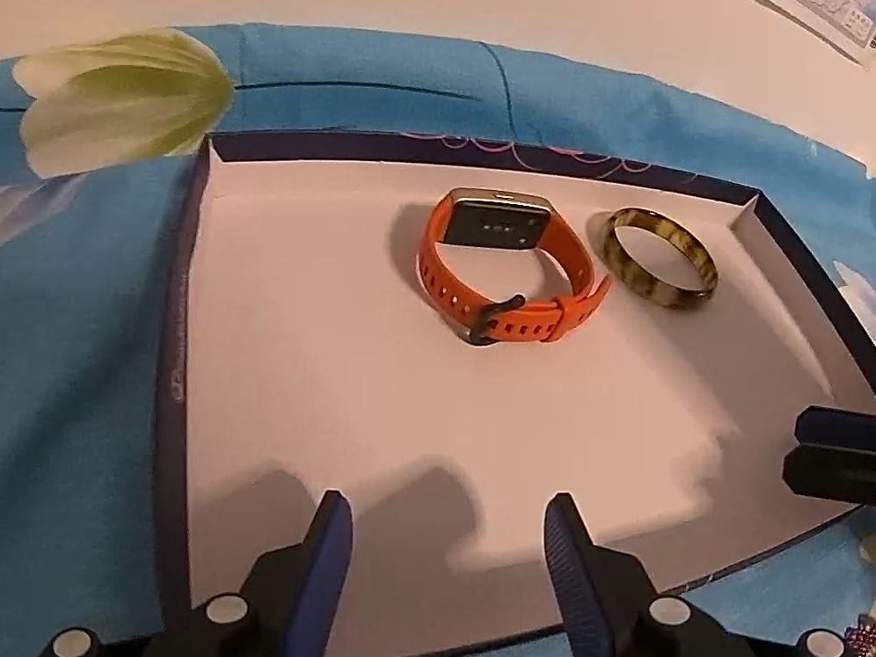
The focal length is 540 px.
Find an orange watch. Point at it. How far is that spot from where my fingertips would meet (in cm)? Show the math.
Where the fingertips would meet: at (445, 513), depth ≈ 13.1 cm
Orange watch: at (488, 219), depth ≈ 20.5 cm
Ahead = object depth - fingertip depth = 20.5 - 13.1 = 7.4 cm
Right of the fingertips ≈ 1.6 cm
Down from the fingertips ≈ -9.4 cm
Total distance = √(ahead² + right² + down²) = √(7.4² + 1.6² + (-9.4)²) = 12.1 cm
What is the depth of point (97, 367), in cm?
14.4
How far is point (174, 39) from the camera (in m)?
0.209
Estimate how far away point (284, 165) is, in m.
0.200
